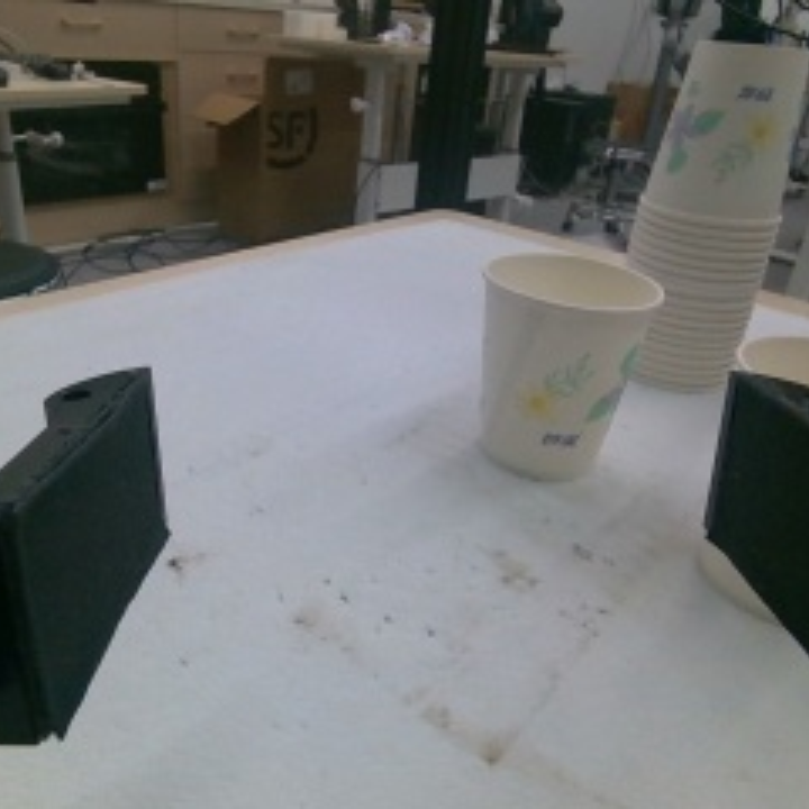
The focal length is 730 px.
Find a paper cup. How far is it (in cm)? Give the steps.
Position in the image: (726, 146)
Opposite edges: (671, 116), (789, 140)
Span in the image = sqrt((789 - 671)^2 + (140 - 116)^2) = 120 px
Physical span: about 5.6 cm
Distance from the camera = focal length * physical span / span in the image = 730 * 5.6 / 120 = 34.1 cm
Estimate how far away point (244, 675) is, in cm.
20.5
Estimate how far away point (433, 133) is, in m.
1.45
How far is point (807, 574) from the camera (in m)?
0.09
